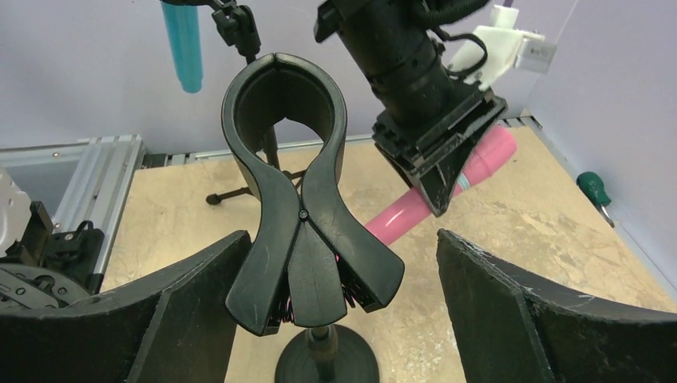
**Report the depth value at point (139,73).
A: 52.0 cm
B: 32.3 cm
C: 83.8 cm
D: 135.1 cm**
A

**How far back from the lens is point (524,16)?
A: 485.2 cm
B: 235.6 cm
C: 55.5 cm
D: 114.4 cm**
C

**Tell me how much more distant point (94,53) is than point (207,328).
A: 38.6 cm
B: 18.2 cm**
A

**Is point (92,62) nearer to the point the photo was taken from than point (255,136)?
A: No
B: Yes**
A

